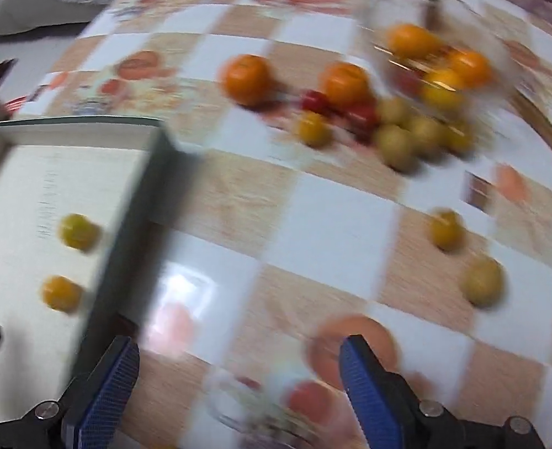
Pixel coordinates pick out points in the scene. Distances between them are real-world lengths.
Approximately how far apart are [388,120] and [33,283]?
10.54 inches

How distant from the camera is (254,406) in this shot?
0.16 metres

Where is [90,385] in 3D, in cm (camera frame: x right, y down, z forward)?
(-5.0, 4.3, 7.5)

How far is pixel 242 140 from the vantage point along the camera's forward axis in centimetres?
22.9

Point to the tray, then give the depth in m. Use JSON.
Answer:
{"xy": [136, 209], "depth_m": 0.188}

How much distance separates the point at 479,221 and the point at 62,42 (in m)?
1.91

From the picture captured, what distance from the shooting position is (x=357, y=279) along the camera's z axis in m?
0.18

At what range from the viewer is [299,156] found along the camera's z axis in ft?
0.72

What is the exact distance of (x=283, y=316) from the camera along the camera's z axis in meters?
0.18

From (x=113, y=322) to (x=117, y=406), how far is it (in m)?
0.11

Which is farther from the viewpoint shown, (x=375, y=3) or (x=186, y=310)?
(x=375, y=3)

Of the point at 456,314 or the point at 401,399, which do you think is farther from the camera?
the point at 456,314

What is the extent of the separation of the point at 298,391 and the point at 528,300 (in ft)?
0.51

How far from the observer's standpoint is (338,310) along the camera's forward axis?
0.584ft

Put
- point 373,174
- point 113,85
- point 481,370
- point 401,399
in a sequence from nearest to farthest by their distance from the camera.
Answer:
point 401,399, point 481,370, point 373,174, point 113,85

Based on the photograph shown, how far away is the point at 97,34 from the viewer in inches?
12.69

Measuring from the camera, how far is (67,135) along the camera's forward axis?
232mm

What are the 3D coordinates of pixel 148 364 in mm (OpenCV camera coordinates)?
(-72, 80, 172)
